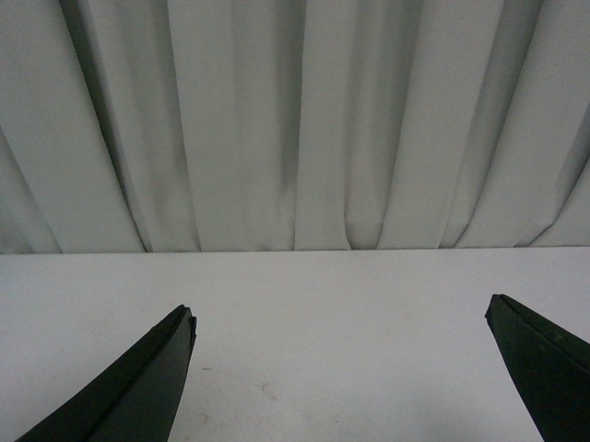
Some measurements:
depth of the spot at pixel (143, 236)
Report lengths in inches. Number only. 22.5
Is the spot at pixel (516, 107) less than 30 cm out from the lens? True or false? False.
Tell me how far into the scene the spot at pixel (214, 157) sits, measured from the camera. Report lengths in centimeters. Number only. 47.0
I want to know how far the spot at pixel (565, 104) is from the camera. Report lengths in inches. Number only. 17.0
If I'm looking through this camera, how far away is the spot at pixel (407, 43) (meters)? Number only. 0.413
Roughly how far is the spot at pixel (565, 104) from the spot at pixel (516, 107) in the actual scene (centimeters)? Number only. 5.5
